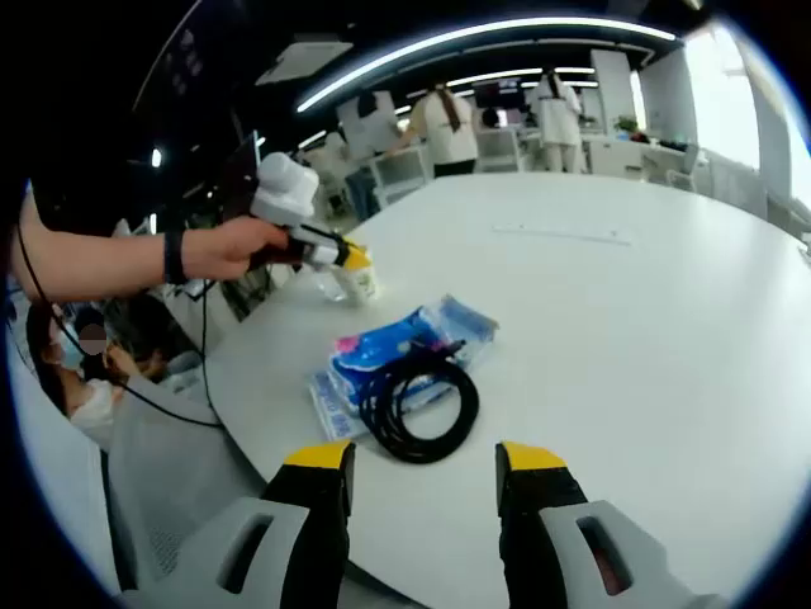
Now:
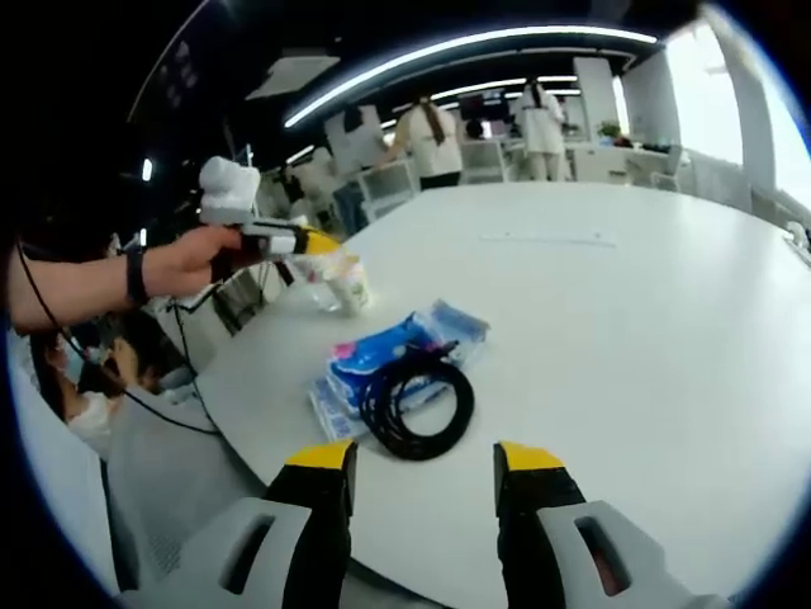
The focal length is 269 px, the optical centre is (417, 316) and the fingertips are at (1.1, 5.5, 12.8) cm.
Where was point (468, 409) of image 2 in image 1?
[473, 412]
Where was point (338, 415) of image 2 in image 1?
[339, 412]
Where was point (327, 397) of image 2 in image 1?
[328, 394]
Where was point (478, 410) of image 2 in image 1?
[482, 412]
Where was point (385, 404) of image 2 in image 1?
[387, 403]
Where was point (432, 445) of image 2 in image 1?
[434, 449]
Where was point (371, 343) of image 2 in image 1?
[376, 337]
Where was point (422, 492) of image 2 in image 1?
[423, 495]
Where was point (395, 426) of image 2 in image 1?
[396, 428]
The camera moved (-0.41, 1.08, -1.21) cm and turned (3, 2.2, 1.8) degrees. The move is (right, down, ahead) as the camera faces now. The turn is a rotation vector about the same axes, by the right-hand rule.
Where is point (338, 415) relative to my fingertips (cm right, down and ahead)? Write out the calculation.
Match in image 1: (339, 412)
Lens distortion: small
Corrected for the turn = (339, 412) rotated by (-3, -2.2, -1.8) degrees = (329, 432)
Parallax in y = 432 − 415 = 17 px
Pixels from centre = 432 − 316 = 116 px
Depth = (focal length × move down − pixels from centre × move ahead) ÷ parallax = (269 × 1.08 − 116 × (-1.21)) ÷ 17 = (290.52 − (-140.36)) ÷ 17 = 430.88 ÷ 17 = 25.3 cm
Right of the camera ≈ -8.0 cm
Down from the camera ≈ 10.1 cm
Offset = (right, down, depth) − fingertips = (-8.0, 10.1, 25.3) − (1.1, 5.5, 12.8) = (-9.1, 4.6, 12.5) cm
Between the fingers? no
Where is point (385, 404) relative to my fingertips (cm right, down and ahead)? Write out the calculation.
Match in image 1: (387, 403)
Lens distortion: small
Corrected for the turn = (387, 403) rotated by (-3, -2.2, -1.8) degrees = (379, 420)
Parallax in y = 420 − 404 = 16 px
Pixels from centre = 420 − 316 = 104 px
Depth = (focal length × move down − pixels from centre × move ahead) ÷ parallax = (269 × 1.08 − 104 × (-1.21)) ÷ 16 = (290.52 − (-125.84)) ÷ 16 = 416.36 ÷ 16 = 26.0 cm
Right of the camera ≈ -3.2 cm
Down from the camera ≈ 8.9 cm
Offset = (right, down, depth) − fingertips = (-3.2, 8.9, 26.0) − (1.1, 5.5, 12.8) = (-4.3, 3.4, 13.2) cm
Between the fingers? no
